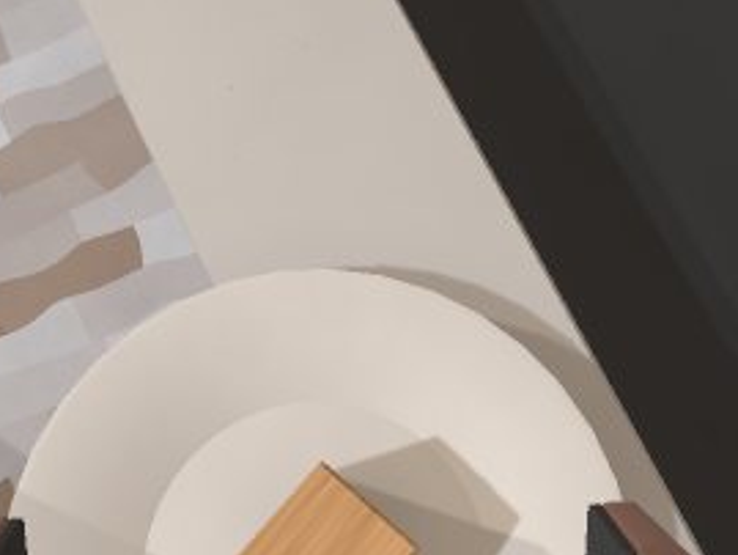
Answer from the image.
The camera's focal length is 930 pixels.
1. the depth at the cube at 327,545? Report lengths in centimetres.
26.7
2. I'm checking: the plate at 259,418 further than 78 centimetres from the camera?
no
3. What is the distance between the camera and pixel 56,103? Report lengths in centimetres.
35.7
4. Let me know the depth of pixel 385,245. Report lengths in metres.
0.341
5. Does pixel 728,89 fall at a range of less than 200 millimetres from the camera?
no
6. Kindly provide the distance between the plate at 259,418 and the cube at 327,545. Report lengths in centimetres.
6.3
